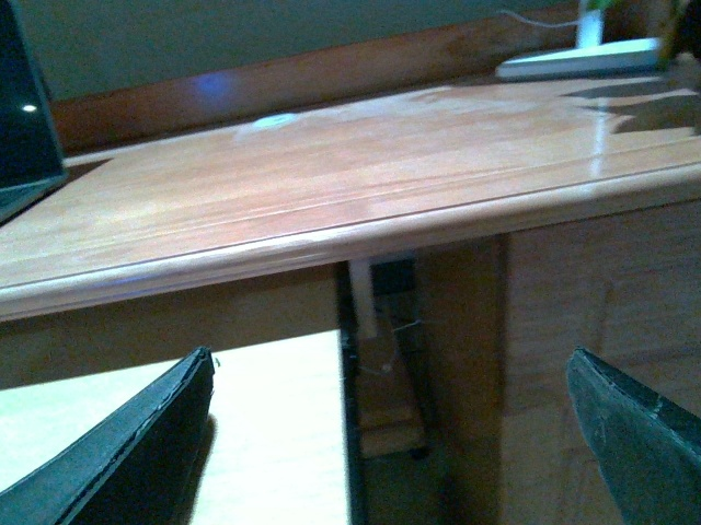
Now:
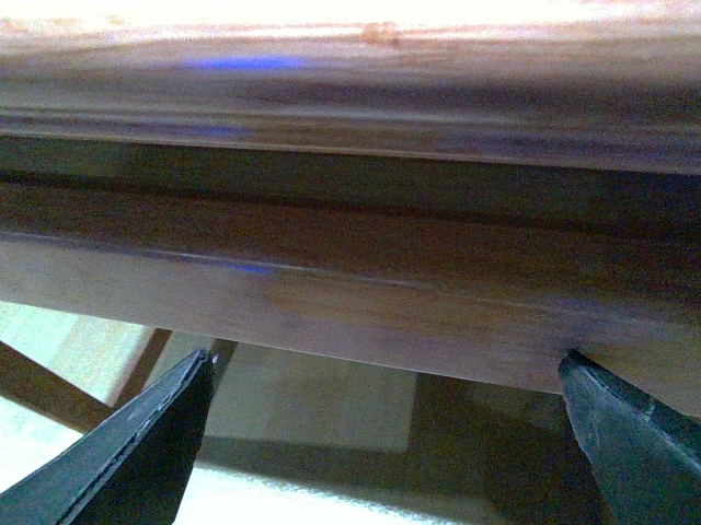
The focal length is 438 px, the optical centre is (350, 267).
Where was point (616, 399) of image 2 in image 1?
on the gripper
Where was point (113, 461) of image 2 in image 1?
on the gripper
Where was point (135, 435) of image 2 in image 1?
on the gripper
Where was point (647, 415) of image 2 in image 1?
on the gripper
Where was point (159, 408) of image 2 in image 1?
on the gripper
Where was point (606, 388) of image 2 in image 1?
on the gripper
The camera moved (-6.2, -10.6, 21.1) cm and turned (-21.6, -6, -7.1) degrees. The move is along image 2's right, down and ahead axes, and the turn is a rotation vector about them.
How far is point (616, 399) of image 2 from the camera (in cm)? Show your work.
Same point in image 1: it moves with the camera, so can't triangulate
Estimated depth ≈ 8.2 cm
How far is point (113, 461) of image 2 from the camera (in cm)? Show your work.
Same point in image 1: it moves with the camera, so can't triangulate
Estimated depth ≈ 6.5 cm
